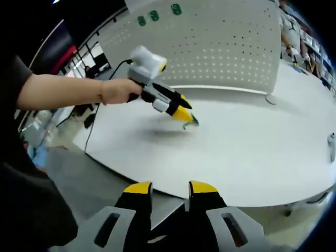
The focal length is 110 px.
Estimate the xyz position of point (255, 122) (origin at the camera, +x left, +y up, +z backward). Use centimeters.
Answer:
(-24.6, 1.2, -24.2)

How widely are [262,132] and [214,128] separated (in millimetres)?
140

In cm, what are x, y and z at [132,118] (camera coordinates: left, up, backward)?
(13.6, 3.2, -40.9)

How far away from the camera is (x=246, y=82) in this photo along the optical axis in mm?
306

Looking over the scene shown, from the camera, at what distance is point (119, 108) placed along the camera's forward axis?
491 millimetres

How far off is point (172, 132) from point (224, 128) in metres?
0.143

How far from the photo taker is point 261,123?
233mm

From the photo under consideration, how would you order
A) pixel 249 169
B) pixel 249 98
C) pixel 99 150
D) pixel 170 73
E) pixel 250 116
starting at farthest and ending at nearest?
pixel 170 73 → pixel 99 150 → pixel 249 98 → pixel 250 116 → pixel 249 169

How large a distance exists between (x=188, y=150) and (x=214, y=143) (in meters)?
0.064

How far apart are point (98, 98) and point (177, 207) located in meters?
0.287

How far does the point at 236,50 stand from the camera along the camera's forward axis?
0.771 feet

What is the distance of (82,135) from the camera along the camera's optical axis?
473mm

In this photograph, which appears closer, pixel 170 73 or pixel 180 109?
pixel 180 109

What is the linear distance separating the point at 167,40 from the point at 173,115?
0.898 feet

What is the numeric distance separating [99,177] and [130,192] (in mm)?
301

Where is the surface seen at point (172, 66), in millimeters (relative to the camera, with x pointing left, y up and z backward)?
(-15, 226, -383)

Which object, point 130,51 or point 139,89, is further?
point 130,51

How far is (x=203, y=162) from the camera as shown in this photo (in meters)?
0.226

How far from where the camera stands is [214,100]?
34.0cm

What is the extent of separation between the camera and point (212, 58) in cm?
29.8

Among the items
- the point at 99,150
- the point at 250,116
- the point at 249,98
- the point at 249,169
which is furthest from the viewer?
the point at 99,150

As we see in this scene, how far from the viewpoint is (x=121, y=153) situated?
0.310 m

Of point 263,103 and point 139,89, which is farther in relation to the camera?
point 263,103
